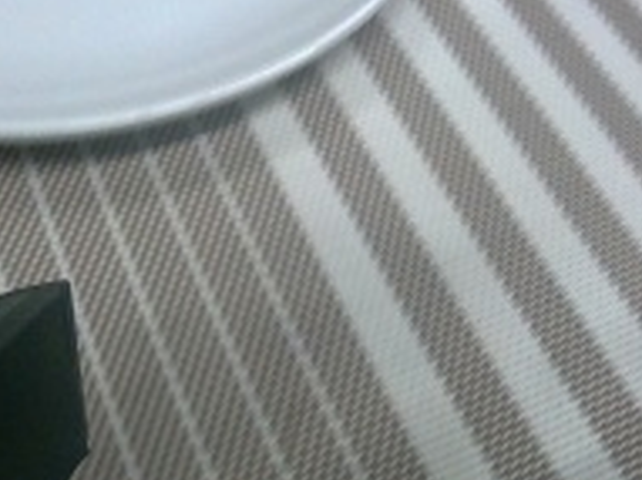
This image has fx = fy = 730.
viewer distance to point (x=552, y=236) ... 16 cm.
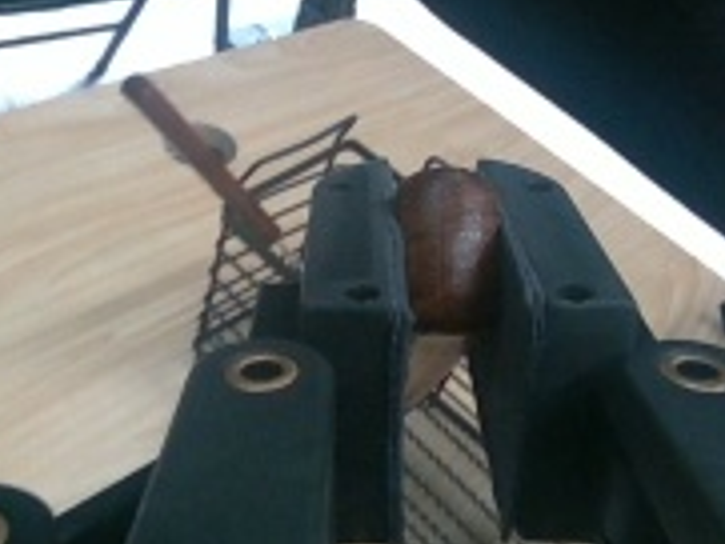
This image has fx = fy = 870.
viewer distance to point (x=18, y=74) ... 147 cm.
